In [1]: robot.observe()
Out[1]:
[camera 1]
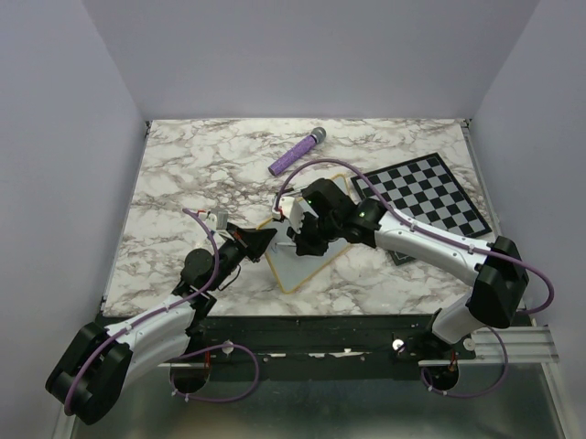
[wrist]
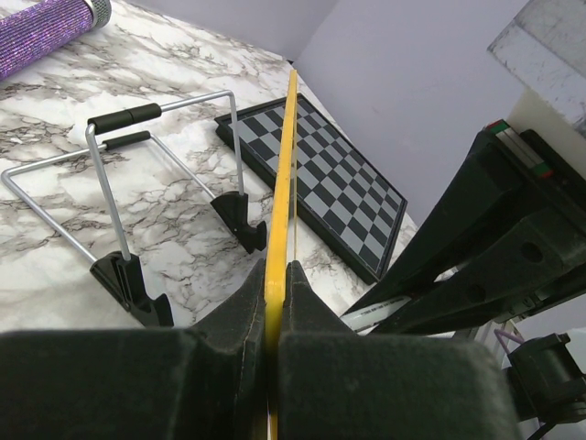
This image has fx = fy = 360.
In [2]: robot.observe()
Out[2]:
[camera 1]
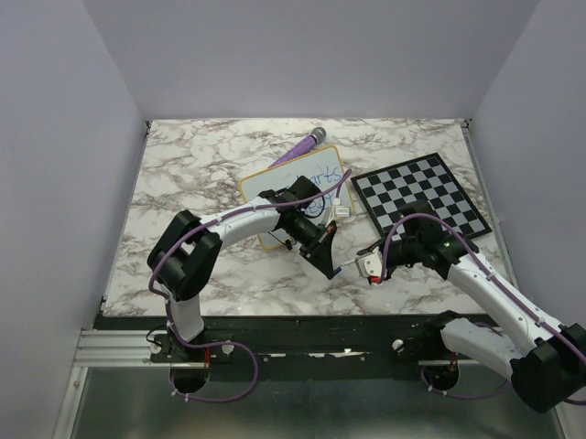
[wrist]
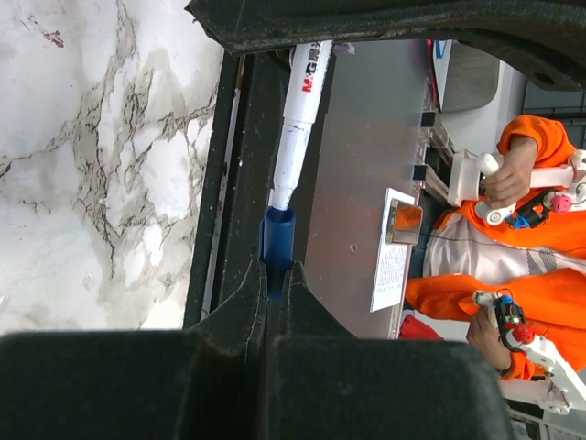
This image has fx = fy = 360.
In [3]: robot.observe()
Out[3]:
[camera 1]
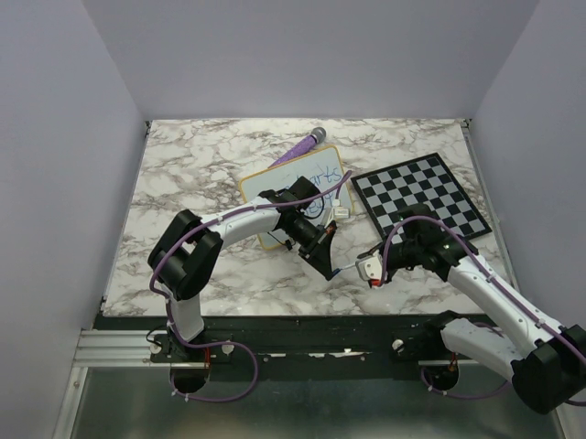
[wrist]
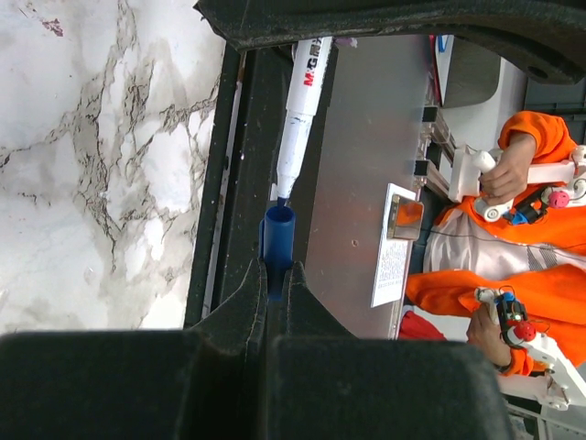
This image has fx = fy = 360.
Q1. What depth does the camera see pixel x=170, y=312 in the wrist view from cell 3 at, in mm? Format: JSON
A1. {"result_mm": 248}

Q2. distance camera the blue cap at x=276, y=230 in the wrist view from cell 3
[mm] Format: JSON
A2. {"result_mm": 125}

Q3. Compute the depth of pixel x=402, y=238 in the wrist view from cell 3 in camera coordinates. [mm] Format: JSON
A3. {"result_mm": 684}

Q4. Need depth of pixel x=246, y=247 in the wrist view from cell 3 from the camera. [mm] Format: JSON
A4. {"result_mm": 312}

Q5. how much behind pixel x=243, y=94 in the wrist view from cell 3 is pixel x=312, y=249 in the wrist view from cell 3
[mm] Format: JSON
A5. {"result_mm": 120}

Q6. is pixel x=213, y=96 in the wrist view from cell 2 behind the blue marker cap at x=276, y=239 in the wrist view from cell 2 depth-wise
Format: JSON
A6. {"result": true}

